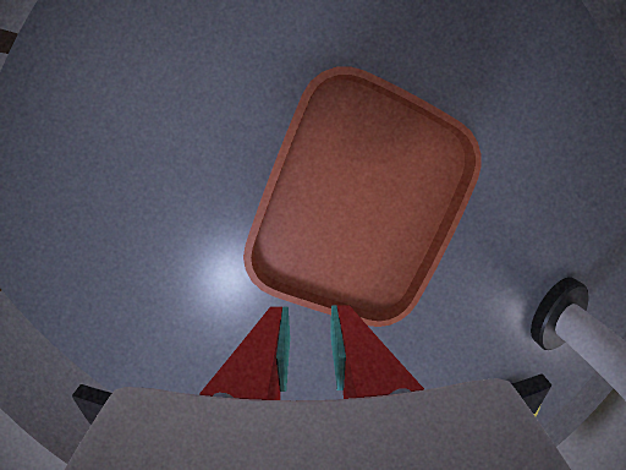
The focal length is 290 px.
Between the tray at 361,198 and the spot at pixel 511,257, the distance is 6.3 in.
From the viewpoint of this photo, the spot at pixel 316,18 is 6.5 in away.
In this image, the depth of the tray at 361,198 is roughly 7.9 in.
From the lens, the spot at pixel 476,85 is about 7.2 in away.
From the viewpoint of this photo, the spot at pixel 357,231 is 8.2 in away.
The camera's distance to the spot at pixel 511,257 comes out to 8.9 in.
